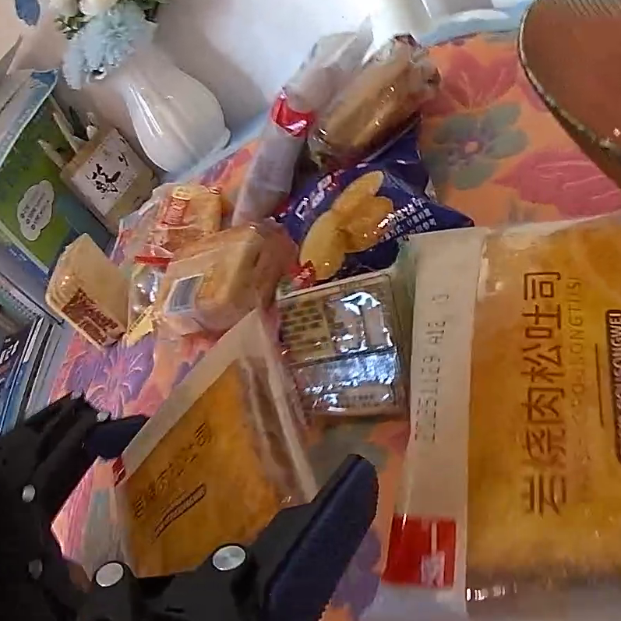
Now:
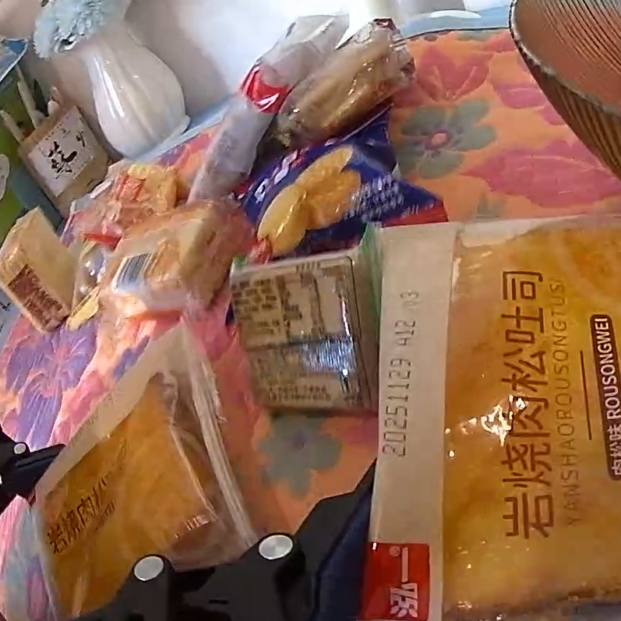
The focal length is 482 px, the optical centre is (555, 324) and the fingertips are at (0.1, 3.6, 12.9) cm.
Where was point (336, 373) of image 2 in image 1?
[382, 382]
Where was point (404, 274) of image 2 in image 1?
[435, 278]
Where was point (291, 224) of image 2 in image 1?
[330, 249]
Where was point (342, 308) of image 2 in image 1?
[384, 321]
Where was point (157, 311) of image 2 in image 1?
[210, 330]
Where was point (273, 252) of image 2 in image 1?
[316, 277]
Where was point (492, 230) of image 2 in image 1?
[517, 233]
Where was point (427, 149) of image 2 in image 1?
[460, 158]
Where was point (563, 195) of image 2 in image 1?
[594, 201]
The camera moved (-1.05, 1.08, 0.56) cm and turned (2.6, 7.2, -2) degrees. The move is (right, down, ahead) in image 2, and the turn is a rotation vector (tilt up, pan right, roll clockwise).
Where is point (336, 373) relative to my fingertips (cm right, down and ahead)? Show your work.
In image 1: (382, 382)
Lens distortion: too large to triangulate
Depth by eye ≈ 13.5 cm
Right of the camera ≈ -6.7 cm
Down from the camera ≈ 1.5 cm
Offset = (right, down, depth) - fingertips = (-6.7, 1.5, 13.5) - (0.1, 3.6, 12.9) = (-6.8, -2.1, 0.6) cm
Between the fingers? no
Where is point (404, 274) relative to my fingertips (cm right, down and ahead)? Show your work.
In image 1: (435, 278)
Lens distortion: small
With the camera's turn undone = (435, 278) rotated by (-2.6, -7.2, 2) degrees = (370, 293)
Parallax in x = 370 - 404 = -34 px
Pixels from centre = 370 - 555 = -185 px
Depth = (focal length * move right - pixels from centre * move ahead) / parallax = (482 * (-1.05) - (-185) * 0.56) / (-34) = (-506.1 - (-103.6)) / (-34) = -402.5 / (-34) = 11.8 cm
Right of the camera ≈ -3.9 cm
Down from the camera ≈ -1.3 cm
Offset = (right, down, depth) - fingertips = (-3.9, -1.3, 11.8) - (0.1, 3.6, 12.9) = (-4.0, -4.9, -1.1) cm
Between the fingers? no
